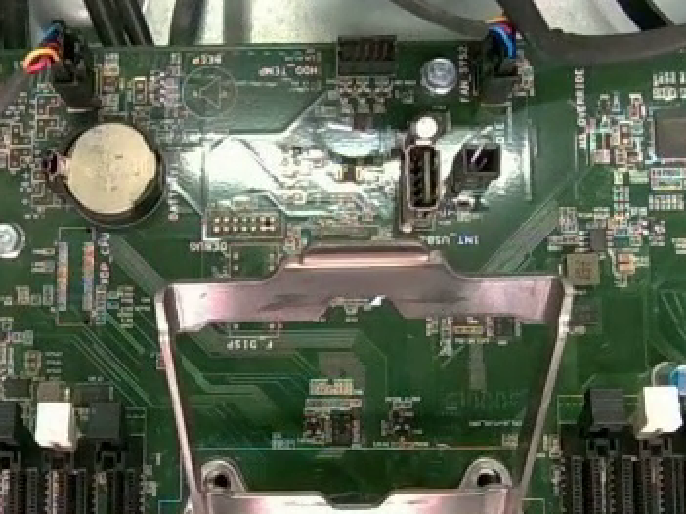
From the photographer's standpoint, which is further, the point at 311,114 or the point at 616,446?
the point at 311,114

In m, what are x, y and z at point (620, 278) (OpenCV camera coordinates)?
(0.059, 0.005, 0.168)

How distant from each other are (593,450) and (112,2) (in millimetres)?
150

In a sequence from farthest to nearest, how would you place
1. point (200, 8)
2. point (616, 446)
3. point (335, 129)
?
point (200, 8), point (335, 129), point (616, 446)

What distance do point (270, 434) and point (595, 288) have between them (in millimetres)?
75

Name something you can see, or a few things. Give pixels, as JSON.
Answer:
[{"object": "cpu cover", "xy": [364, 284]}]

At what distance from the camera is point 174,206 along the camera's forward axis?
16.9 cm

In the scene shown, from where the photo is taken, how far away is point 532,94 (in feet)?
0.58

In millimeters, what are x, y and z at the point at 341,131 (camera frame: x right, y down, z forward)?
(-1, -27, 174)

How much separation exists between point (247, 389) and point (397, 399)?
0.03m

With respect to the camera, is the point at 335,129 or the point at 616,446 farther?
the point at 335,129

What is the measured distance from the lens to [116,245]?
0.547 feet

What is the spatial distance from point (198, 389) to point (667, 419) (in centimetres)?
9.2

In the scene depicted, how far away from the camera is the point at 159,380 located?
6.33 inches

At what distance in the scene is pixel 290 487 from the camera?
0.513 ft

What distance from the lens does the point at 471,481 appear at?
157mm

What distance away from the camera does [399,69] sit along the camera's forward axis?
0.18 m

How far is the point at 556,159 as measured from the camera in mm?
174
